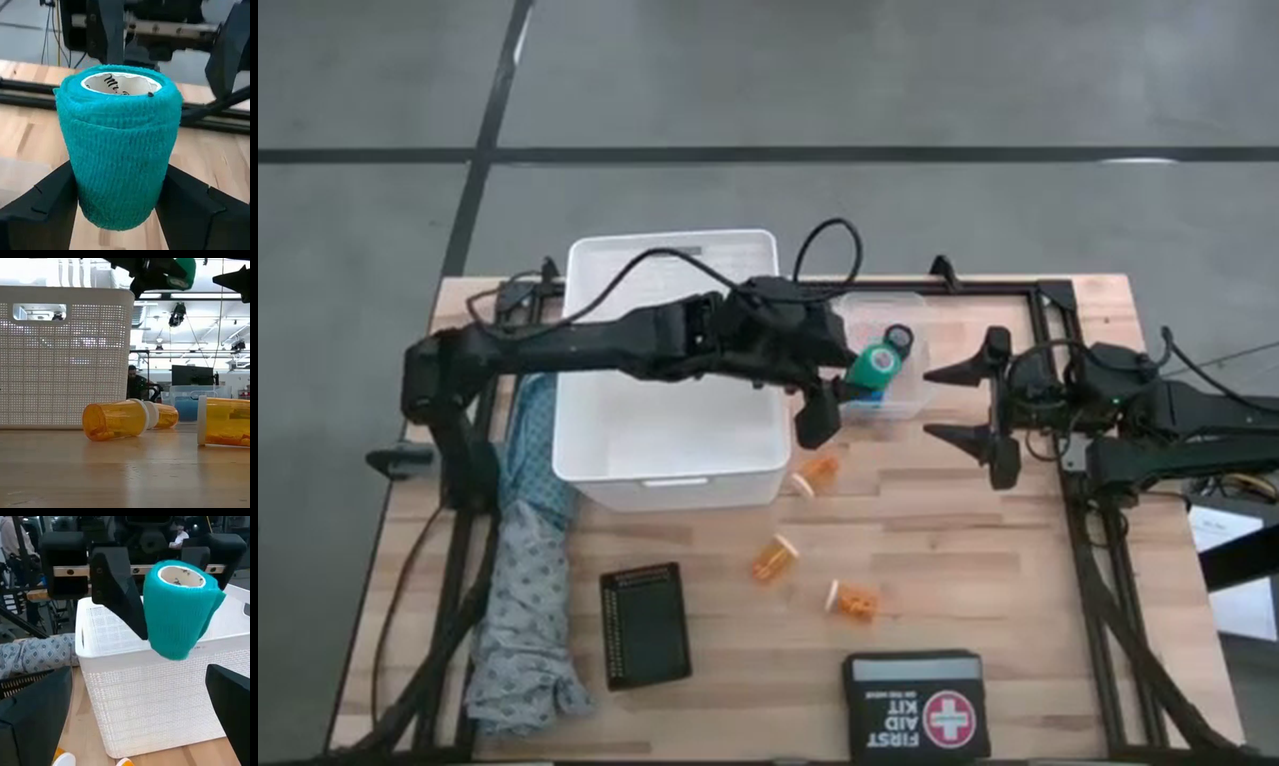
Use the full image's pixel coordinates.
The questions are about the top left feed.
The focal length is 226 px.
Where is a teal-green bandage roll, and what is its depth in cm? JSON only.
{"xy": [119, 139], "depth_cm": 6.5}
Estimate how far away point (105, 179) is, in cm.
7.5
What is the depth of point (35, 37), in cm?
243.2
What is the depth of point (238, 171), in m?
0.46
